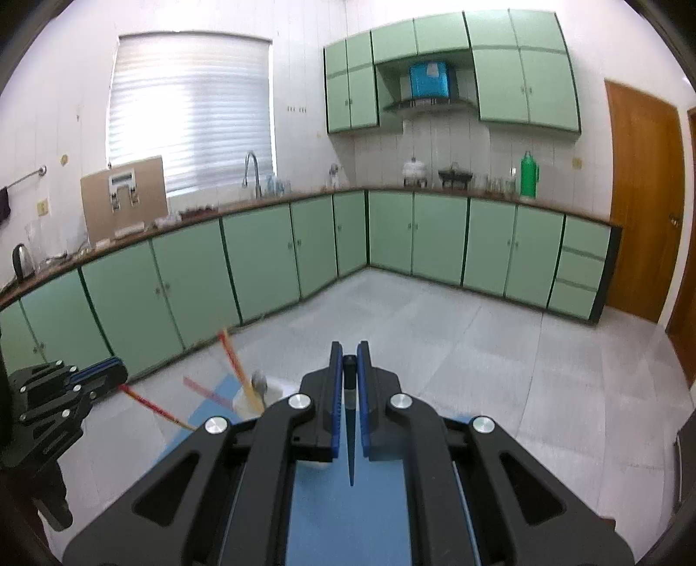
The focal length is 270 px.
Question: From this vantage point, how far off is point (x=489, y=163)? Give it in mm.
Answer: Approx. 1912mm.

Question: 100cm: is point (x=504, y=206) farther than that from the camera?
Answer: Yes.

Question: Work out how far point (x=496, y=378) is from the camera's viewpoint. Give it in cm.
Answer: Approx. 112.4cm.

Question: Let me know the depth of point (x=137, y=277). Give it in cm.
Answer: Approx. 103.7cm.

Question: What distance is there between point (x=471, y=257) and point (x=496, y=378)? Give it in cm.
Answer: Approx. 101.3cm.

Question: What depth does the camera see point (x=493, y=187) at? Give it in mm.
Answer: Approx. 1657mm.

